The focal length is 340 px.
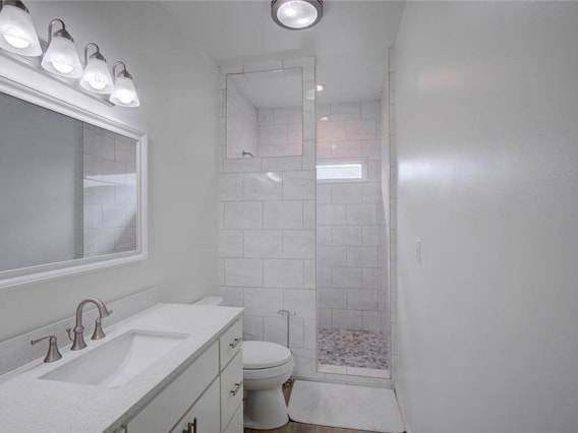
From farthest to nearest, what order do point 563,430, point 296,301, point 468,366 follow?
point 296,301 > point 468,366 > point 563,430

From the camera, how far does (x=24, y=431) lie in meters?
0.84

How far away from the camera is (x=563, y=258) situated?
2.04ft

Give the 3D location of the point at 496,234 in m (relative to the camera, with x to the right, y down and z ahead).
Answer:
(0.51, 0.04, 0.84)

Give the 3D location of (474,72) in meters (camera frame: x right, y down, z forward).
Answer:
(0.52, -0.40, 0.94)

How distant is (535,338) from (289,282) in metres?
2.04

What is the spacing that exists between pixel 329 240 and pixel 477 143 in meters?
2.81

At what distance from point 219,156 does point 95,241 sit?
1440 millimetres

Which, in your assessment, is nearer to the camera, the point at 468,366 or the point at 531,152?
the point at 531,152

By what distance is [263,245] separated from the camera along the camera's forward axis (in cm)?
270

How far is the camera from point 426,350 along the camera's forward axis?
1465 mm

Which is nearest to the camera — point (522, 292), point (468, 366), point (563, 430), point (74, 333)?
point (563, 430)

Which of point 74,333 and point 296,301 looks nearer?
point 74,333

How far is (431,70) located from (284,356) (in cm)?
178

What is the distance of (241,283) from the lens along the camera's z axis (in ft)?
8.95

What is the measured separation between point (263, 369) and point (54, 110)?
5.46 feet

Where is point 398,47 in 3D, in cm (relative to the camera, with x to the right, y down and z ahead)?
(71, -110, 221)

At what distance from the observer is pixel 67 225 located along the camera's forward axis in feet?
4.41

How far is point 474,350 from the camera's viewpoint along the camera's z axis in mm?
958

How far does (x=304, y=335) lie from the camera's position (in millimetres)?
2622

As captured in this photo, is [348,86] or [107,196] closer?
[107,196]

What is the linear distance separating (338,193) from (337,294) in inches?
42.8

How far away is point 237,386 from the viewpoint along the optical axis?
1692 millimetres
